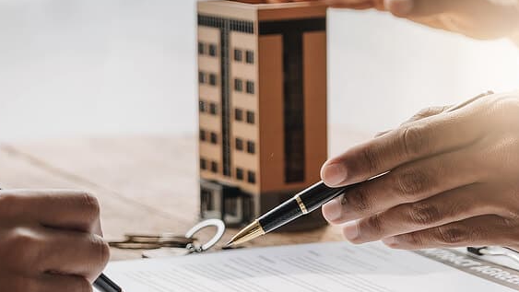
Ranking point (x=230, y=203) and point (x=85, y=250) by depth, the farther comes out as point (x=230, y=203).
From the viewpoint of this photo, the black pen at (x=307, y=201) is 100.3 cm away.
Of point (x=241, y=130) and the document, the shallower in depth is the document.
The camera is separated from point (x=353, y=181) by 98.2 cm.
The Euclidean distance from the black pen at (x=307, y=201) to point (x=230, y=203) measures 19.9 cm.
